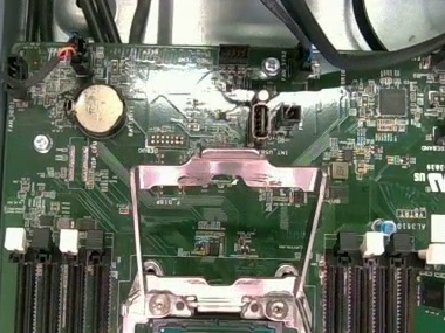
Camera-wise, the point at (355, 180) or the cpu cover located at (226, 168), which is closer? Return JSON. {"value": "cpu cover located at (226, 168)"}
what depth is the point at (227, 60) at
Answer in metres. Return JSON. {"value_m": 0.199}
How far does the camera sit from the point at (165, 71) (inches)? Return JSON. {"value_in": 7.8}
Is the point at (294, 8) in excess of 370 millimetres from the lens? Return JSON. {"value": false}
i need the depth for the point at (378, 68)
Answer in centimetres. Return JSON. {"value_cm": 20.6}
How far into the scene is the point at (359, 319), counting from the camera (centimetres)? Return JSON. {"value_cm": 18.5}
